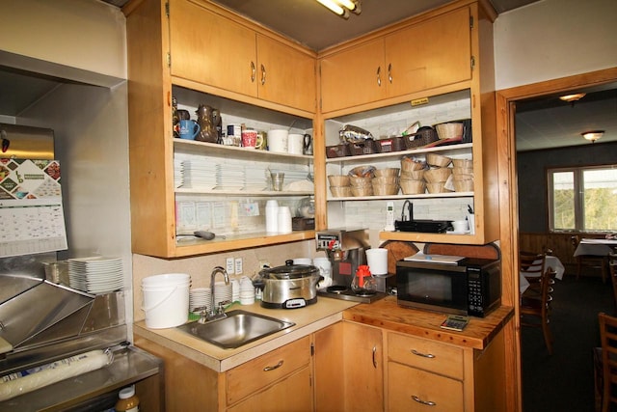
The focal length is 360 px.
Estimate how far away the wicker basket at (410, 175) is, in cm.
228.7
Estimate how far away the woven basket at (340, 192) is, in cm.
263.1
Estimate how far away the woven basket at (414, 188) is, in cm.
229.9
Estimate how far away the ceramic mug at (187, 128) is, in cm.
197.9
